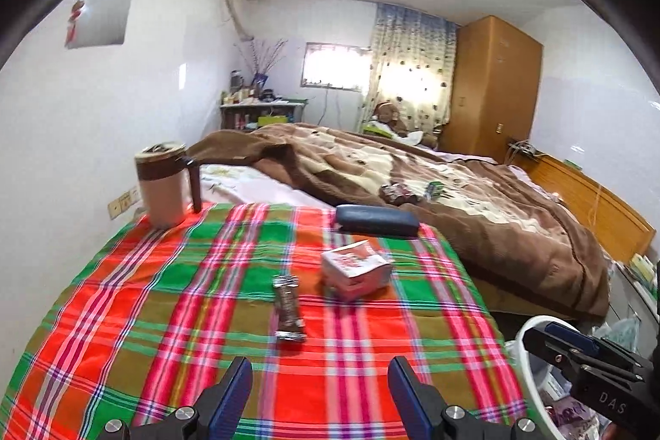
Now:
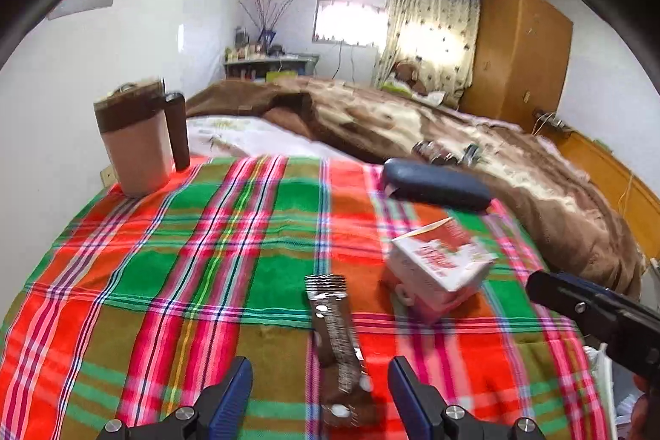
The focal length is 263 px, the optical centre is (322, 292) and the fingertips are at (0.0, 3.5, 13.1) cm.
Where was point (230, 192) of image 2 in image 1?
[230, 229]
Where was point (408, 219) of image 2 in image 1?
[346, 244]
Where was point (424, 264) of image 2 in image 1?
[337, 265]
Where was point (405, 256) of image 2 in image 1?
[327, 262]
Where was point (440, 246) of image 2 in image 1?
[353, 256]
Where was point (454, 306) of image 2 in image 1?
[362, 291]
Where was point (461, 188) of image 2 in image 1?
[394, 221]
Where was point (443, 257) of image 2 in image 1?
[352, 261]
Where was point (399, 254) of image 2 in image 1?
[324, 261]
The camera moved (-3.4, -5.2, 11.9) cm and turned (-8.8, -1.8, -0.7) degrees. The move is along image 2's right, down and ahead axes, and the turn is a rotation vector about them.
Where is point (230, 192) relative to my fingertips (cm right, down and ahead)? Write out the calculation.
In image 1: (230, 229)
Lens distortion: too large to triangulate
Estimated depth ≈ 23.7 cm
Right of the camera ≈ -9.2 cm
Down from the camera ≈ -10.0 cm
From the fingertips = (right, down, depth) - fingertips = (-9.2, -10.0, 23.7) - (0.0, 3.5, 13.1) = (-9.2, -13.5, 10.6) cm
Would the fingertips close on that exact spot? no
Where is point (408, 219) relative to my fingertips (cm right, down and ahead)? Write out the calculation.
In image 1: (346, 244)
Lens distortion: too large to triangulate
Estimated depth ≈ 23.1 cm
Right of the camera ≈ 8.1 cm
Down from the camera ≈ -6.9 cm
From the fingertips = (right, down, depth) - fingertips = (8.1, -6.9, 23.1) - (0.0, 3.5, 13.1) = (8.1, -10.4, 10.0) cm
Would the fingertips close on that exact spot? no
